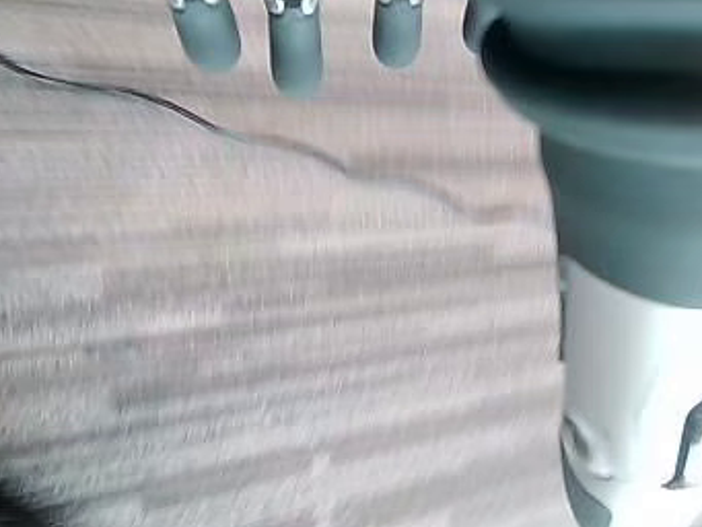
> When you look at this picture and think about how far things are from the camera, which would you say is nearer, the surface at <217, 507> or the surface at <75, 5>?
the surface at <75, 5>
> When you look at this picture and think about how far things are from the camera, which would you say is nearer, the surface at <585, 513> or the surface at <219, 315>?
the surface at <585, 513>
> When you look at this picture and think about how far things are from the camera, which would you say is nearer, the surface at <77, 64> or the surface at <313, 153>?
the surface at <77, 64>
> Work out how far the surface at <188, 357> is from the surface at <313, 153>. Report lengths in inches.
9.5 inches
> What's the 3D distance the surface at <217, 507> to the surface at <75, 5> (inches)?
19.9 inches
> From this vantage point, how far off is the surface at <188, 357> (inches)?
25.2 inches
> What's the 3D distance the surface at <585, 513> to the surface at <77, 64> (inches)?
22.8 inches
